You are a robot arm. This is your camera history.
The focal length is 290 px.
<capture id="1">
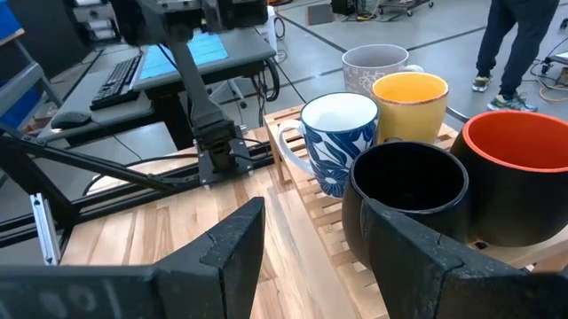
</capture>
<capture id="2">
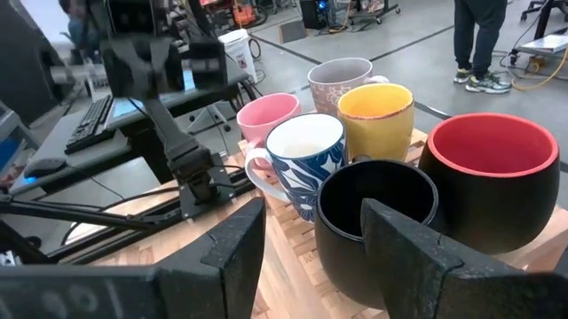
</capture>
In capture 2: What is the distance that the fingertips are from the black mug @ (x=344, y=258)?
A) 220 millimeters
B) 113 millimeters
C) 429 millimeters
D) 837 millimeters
B) 113 millimeters
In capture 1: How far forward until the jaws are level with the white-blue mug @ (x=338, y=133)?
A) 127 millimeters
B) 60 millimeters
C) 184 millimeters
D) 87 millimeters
C) 184 millimeters
